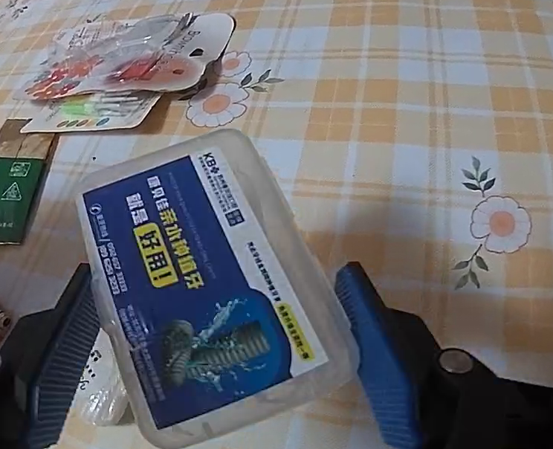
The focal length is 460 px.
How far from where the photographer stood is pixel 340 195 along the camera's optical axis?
0.224 meters

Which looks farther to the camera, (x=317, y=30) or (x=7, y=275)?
(x=317, y=30)

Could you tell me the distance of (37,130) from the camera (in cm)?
28.9

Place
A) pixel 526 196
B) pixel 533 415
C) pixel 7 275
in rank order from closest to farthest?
pixel 533 415
pixel 526 196
pixel 7 275

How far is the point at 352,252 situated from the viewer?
0.207m

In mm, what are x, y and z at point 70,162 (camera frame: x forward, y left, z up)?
(274, 133, 38)

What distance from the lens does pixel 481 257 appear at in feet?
0.631

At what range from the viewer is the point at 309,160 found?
239 mm

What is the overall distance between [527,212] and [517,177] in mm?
21

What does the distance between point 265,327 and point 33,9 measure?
1.648ft

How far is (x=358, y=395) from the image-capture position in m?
0.174

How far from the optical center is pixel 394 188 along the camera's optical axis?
22.0 centimetres

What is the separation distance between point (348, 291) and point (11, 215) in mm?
227

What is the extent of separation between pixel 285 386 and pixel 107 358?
4.62 inches

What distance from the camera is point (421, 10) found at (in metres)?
0.288

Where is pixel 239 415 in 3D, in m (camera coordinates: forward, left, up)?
(0.097, 0.007, -0.043)

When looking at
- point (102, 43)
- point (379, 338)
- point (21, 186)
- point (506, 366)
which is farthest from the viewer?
point (102, 43)

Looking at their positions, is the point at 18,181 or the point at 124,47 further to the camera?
the point at 124,47

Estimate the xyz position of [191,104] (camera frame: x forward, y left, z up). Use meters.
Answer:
(0.280, 0.054, 0.076)

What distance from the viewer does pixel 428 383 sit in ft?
0.259

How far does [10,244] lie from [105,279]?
18.4 centimetres

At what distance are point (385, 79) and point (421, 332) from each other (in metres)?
0.201

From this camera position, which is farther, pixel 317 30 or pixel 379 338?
pixel 317 30
